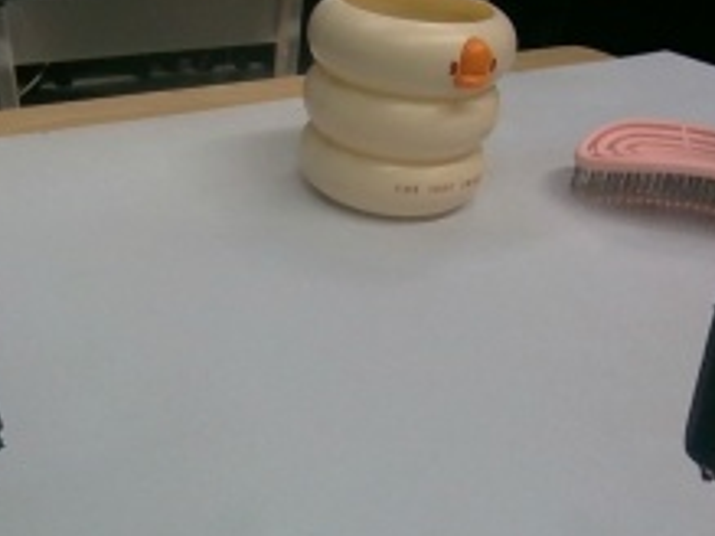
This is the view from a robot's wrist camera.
<question>How far away from the viewer does the brush at [690, 174] sit? A rough figure will do.</question>
<answer>Roughly 40 cm.</answer>
<question>How far away from the viewer does the cup at [409, 99] sit? A rough figure will do.</question>
<answer>Roughly 34 cm.</answer>
<question>How far away from the viewer does the spot at [618, 308] sit? A rough figure will do.</question>
<answer>Roughly 33 cm.</answer>
<question>How far away from the viewer does the spot at [184, 11] sit? A rough figure will do.</question>
<answer>Roughly 176 cm.</answer>
<question>How far away from the viewer does the spot at [89, 527] sit? A rough figure will do.</question>
<answer>Roughly 20 cm.</answer>
<question>How far away from the viewer does the spot at [177, 135] sit? A rough figure will do.</question>
<answer>Roughly 44 cm.</answer>
<question>For the spot at [628, 158] and the spot at [8, 96], whose distance to the camera is larger?</question>
<answer>The spot at [8, 96] lies farther out.</answer>
